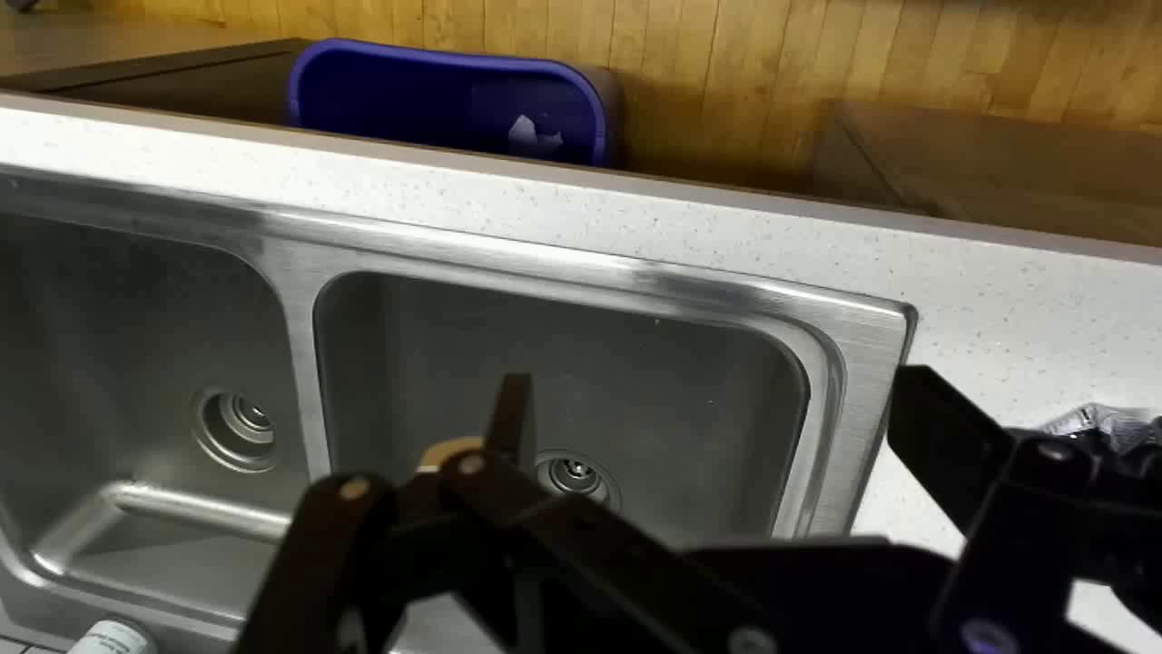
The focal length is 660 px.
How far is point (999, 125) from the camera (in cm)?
103.8
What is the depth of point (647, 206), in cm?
39.9
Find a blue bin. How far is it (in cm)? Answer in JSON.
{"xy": [381, 92], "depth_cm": 90.9}
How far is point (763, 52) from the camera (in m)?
1.153
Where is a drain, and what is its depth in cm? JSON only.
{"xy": [231, 421], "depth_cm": 75.4}
